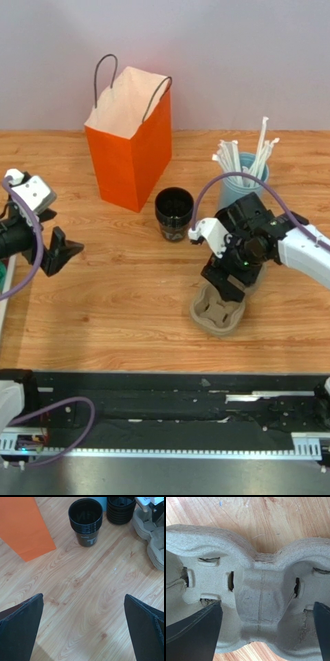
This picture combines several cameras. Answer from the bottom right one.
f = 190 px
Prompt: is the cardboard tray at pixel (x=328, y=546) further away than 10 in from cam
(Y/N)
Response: N

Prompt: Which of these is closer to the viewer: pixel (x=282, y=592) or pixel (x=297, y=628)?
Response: pixel (x=282, y=592)

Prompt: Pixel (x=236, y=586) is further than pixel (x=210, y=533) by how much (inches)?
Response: 1.1 in

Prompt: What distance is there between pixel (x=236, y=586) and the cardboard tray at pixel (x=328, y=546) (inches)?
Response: 3.0 in

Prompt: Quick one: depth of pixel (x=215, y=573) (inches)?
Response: 7.2 in

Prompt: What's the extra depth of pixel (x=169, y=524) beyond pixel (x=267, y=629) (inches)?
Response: 1.9 in

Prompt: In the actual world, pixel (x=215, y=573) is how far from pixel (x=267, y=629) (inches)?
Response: 2.9 in

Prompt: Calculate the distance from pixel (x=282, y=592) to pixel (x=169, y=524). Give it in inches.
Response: 5.6 in

